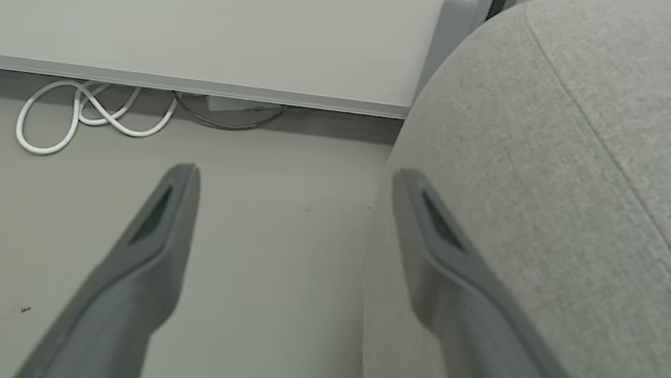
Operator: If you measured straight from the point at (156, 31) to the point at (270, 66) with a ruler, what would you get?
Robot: 14.4 cm.
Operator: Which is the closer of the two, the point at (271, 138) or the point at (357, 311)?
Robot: The point at (357, 311).
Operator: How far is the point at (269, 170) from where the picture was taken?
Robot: 63.5 cm.
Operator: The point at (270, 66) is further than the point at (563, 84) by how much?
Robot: 39.3 cm.
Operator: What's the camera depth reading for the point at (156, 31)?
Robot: 56.7 cm.
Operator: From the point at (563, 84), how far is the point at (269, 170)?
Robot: 46.2 cm.
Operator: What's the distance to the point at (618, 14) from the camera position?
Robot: 25.1 cm.
